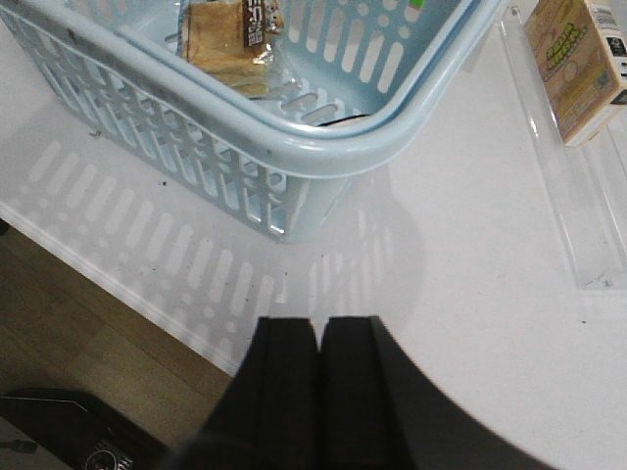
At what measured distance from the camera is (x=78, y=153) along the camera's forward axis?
0.403 metres

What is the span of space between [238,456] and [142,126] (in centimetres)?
29.9

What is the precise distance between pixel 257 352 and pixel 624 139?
51.1 cm

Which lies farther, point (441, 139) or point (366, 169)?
point (441, 139)

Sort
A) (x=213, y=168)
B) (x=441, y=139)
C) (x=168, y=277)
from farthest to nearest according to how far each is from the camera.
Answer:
1. (x=441, y=139)
2. (x=168, y=277)
3. (x=213, y=168)

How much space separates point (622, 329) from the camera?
1.284ft

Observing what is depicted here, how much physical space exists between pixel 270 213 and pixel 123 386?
2.959ft

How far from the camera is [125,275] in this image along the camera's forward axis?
36.4 cm

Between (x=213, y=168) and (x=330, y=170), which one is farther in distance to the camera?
(x=213, y=168)

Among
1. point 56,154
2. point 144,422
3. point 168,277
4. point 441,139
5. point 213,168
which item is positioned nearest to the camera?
point 213,168

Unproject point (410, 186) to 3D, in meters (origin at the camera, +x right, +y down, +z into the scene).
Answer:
(0.089, -0.033, 0.428)

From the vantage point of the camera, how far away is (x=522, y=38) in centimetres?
52.3

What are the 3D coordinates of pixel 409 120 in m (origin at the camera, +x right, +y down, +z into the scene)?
(0.045, -0.047, 0.221)

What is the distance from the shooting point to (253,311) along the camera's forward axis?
1.191 ft

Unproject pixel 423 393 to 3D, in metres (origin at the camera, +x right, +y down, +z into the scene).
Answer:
(0.019, 0.029, 0.082)

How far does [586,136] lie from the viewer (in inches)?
17.58

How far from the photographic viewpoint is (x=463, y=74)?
495 mm

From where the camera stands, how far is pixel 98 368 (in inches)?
42.40

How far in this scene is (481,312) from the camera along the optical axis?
1.258 feet

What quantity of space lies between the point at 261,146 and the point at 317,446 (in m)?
0.154

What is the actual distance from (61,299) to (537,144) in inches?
42.16

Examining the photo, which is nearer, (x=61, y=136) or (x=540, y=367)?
(x=540, y=367)

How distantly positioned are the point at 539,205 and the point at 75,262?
390 mm
